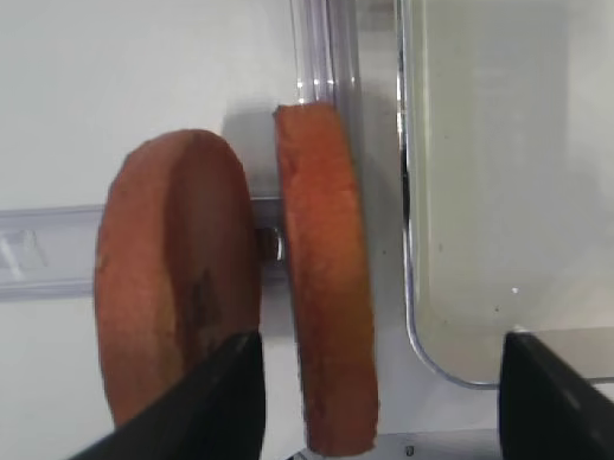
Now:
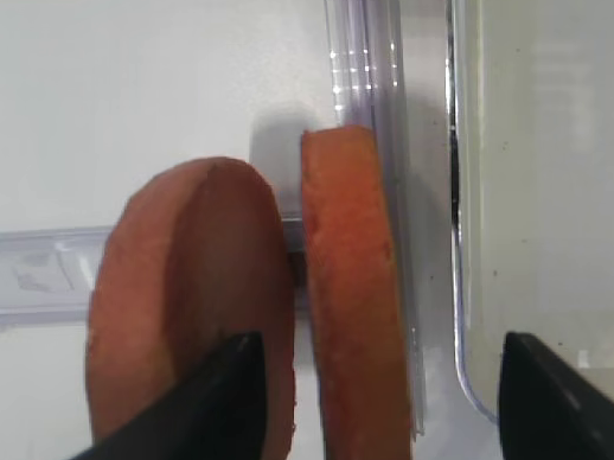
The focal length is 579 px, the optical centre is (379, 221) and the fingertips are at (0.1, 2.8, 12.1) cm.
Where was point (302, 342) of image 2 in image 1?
[268, 311]
